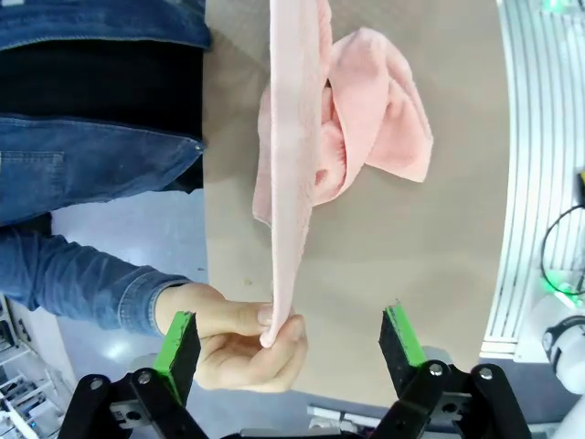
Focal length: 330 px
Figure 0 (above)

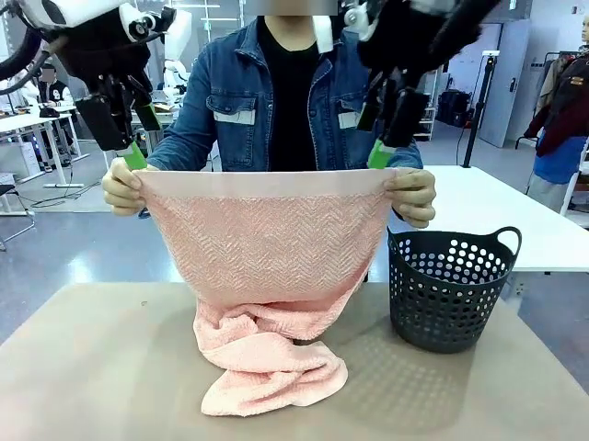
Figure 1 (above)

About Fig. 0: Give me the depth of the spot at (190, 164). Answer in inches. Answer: 24.8 in
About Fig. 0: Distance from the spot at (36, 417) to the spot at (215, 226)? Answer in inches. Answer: 178.8 in
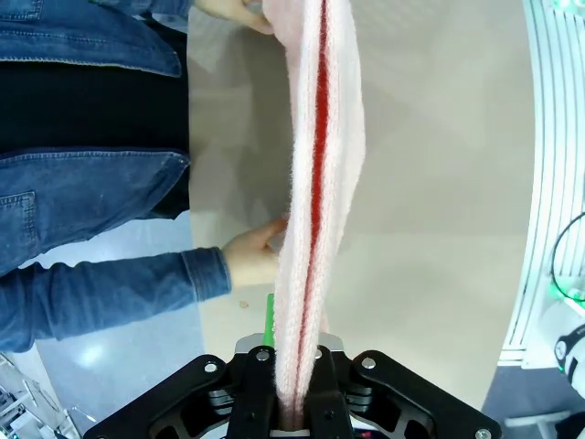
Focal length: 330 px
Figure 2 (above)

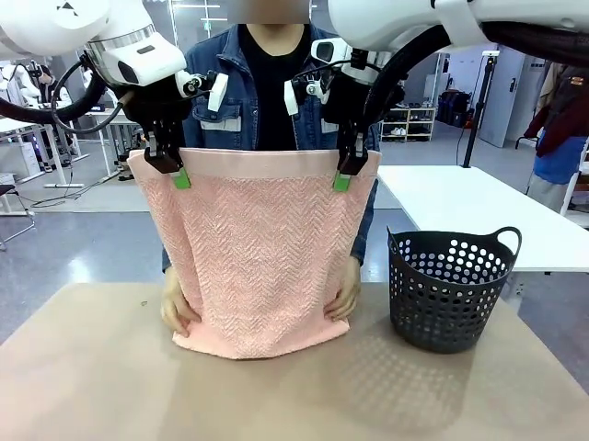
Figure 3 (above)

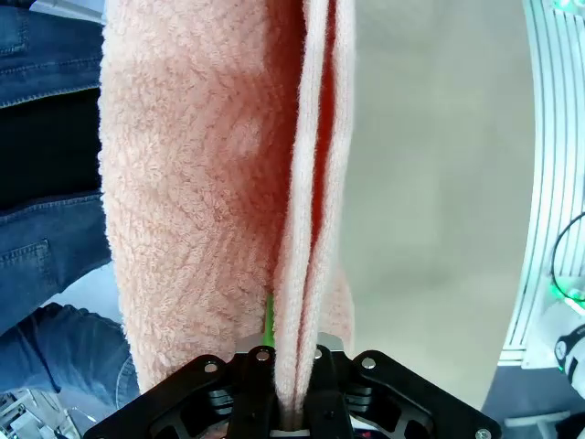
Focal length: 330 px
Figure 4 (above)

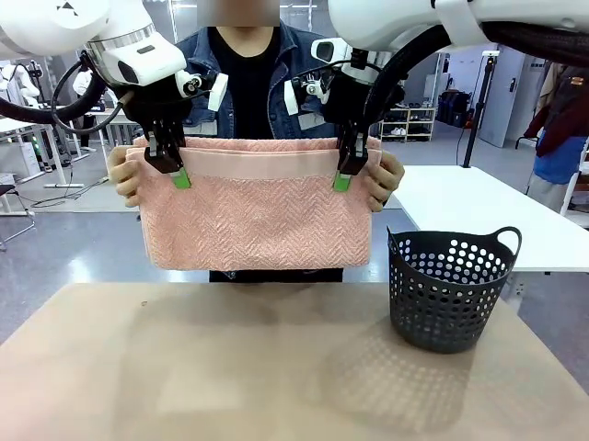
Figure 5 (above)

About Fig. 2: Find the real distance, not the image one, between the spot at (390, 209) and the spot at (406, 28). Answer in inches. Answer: 11.5 in
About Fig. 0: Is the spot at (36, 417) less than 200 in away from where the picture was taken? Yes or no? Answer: Yes
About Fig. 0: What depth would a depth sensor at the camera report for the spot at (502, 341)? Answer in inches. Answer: 25.8 in
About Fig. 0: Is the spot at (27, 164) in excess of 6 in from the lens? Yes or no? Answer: Yes
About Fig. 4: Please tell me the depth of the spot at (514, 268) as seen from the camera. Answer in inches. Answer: 18.3 in
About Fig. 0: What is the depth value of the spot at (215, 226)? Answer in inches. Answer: 27.8 in
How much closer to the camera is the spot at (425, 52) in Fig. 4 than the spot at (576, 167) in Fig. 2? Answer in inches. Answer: 2.8 in
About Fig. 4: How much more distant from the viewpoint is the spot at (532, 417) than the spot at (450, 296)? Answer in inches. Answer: 37.3 in
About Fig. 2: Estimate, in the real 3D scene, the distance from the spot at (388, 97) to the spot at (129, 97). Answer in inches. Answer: 15.1 in
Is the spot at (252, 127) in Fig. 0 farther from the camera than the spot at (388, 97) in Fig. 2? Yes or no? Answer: Yes
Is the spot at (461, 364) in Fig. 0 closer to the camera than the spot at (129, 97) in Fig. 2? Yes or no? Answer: No
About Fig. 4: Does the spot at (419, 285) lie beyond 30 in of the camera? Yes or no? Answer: No
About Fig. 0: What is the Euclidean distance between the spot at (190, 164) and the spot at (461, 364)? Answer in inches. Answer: 26.6 in
